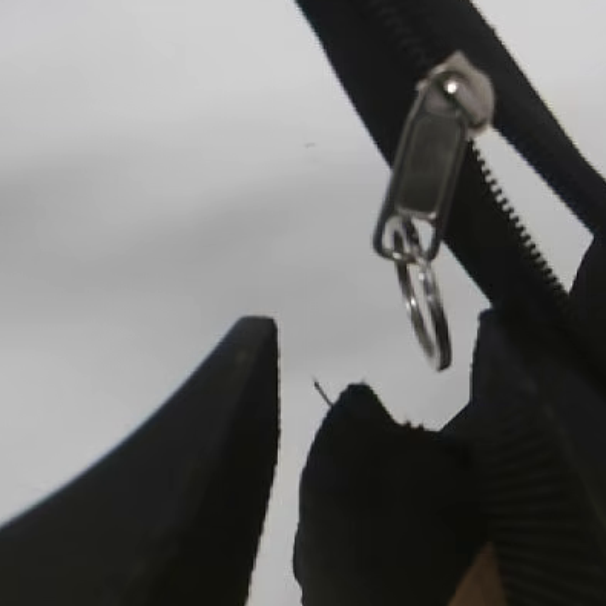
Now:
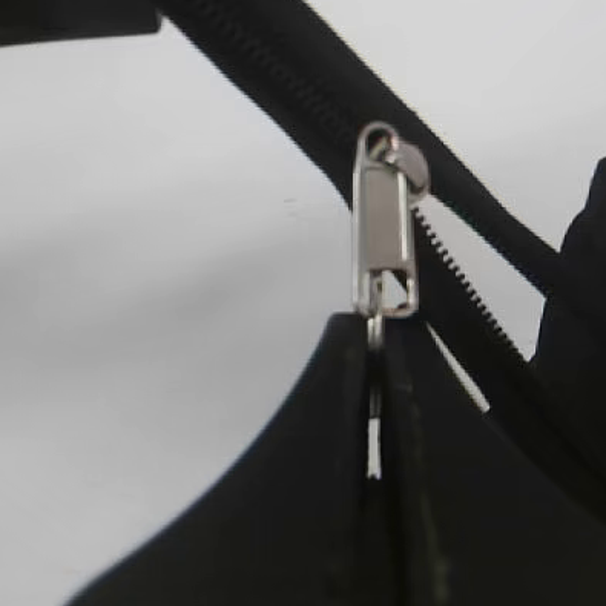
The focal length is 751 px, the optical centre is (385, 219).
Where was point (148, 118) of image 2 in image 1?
[167, 47]
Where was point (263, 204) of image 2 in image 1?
[282, 146]
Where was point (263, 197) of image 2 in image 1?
[282, 138]
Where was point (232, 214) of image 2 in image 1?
[249, 153]
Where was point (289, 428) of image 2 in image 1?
on the gripper
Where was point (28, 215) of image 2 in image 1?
[37, 138]
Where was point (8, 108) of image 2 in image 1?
[23, 25]
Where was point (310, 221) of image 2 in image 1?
[330, 167]
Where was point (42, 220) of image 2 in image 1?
[51, 143]
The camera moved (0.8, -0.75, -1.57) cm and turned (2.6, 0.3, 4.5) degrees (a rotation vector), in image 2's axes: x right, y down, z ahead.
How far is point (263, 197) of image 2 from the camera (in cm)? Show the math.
Match in image 1: (282, 138)
Lens distortion: small
Corrected for the turn = (282, 138) rotated by (-2.6, -0.3, -4.5) degrees = (274, 181)
Disparity in y = 181 - 197 = -16 px
Pixels from centre = 181 - 219 = -38 px
Depth = (focal length * move down - pixels from centre * move ahead) / disparity = (751 * (-0.75) - (-38) * (-1.57)) / (-16) = (-563.25 - 59.66) / (-16) = -622.91 / (-16) = 38.9 cm
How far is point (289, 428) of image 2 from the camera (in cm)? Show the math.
Match in image 1: it moves with the camera, so can't triangulate
Depth ~ 8.4 cm
